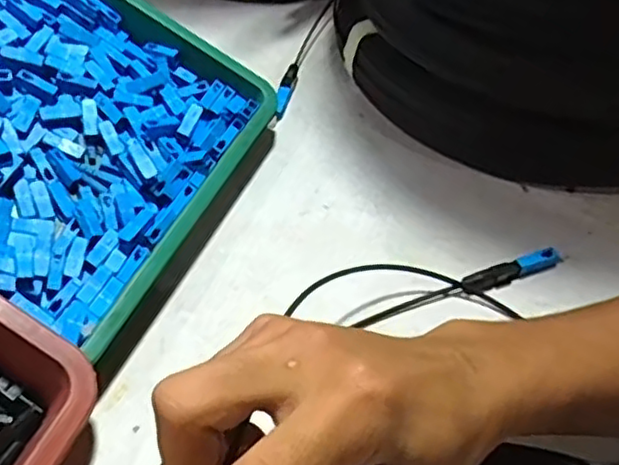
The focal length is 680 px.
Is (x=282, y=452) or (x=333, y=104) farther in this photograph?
(x=333, y=104)

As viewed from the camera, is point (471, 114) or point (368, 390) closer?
point (368, 390)

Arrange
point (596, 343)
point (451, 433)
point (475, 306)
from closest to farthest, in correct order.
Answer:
point (451, 433) < point (596, 343) < point (475, 306)

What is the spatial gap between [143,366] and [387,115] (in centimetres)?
24.4

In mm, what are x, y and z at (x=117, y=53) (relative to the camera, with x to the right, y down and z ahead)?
(-129, -120, 449)

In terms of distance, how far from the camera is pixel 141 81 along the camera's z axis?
17.29 inches

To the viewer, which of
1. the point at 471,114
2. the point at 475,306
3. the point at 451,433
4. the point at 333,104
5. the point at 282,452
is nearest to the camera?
the point at 282,452

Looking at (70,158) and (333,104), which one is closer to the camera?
(70,158)

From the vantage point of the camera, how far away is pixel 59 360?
31.2 centimetres

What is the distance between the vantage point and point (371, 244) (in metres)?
0.422

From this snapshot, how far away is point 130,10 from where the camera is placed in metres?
0.451

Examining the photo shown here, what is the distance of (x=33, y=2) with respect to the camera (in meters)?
0.437

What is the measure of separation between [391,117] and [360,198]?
7.7cm

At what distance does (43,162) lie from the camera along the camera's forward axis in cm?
39.9

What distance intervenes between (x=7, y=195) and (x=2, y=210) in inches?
0.53

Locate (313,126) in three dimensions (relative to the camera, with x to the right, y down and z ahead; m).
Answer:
(0.002, -0.075, 0.485)

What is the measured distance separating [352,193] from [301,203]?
0.110ft

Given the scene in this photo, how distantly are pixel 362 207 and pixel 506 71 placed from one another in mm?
117

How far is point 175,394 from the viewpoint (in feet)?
0.630

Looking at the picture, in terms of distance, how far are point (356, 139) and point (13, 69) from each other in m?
0.226

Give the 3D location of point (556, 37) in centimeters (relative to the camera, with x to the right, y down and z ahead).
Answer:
(12.9, -10.3, 36.4)

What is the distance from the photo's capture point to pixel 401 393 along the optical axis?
8.00 inches

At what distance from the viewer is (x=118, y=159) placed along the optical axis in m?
0.415
